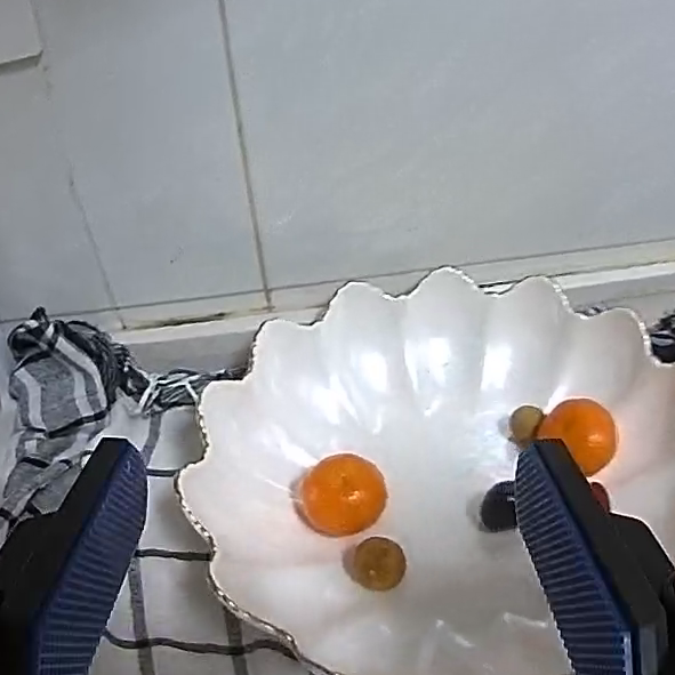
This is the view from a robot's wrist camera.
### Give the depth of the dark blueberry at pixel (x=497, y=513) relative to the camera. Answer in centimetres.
35.0 cm.

